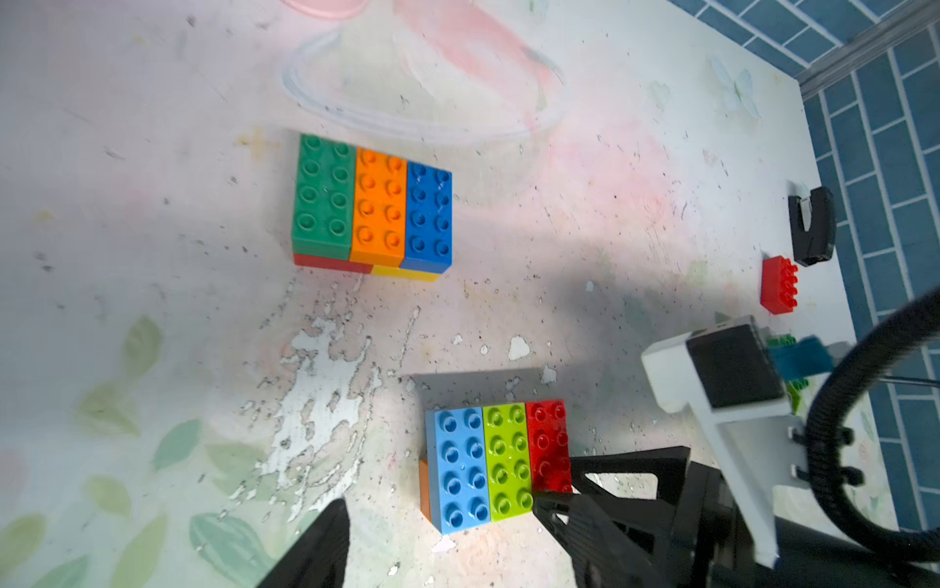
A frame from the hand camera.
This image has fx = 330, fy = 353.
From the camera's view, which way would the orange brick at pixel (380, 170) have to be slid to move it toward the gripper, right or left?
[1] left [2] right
[2] right
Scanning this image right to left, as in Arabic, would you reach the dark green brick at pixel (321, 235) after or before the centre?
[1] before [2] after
[2] after
